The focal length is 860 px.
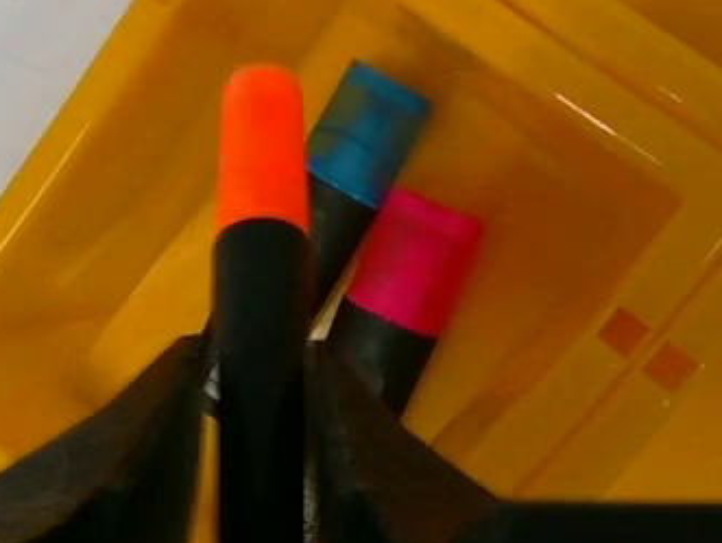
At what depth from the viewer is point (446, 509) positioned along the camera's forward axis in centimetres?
7.9

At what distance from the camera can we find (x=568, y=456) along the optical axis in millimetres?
155

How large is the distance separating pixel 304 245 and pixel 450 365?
10.9cm

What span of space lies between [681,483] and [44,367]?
172mm

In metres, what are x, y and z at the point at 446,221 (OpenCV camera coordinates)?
(0.021, -0.013, 0.222)

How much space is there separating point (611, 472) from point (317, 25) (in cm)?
13.4

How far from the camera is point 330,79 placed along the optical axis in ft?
0.782

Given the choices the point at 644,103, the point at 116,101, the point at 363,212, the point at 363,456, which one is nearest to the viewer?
the point at 363,456

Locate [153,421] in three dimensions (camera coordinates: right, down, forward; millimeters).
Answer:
(-26, 19, 105)

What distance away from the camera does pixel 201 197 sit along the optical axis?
0.797 feet

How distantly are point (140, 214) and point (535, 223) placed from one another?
0.103m

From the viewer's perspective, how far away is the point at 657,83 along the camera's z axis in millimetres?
152

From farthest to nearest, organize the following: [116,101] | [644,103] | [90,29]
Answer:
[90,29], [116,101], [644,103]

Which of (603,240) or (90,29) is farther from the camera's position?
(90,29)

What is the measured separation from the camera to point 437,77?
0.228 m

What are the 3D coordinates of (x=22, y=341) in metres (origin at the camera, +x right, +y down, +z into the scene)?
(-0.087, 0.018, 0.214)

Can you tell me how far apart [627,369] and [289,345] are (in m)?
0.064

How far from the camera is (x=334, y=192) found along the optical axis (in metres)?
0.223

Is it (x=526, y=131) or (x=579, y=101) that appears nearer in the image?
(x=579, y=101)

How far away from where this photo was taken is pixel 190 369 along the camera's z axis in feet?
0.411

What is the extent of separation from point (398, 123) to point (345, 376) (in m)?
0.114

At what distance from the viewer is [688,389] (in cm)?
15.1

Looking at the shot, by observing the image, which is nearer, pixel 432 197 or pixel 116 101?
pixel 116 101
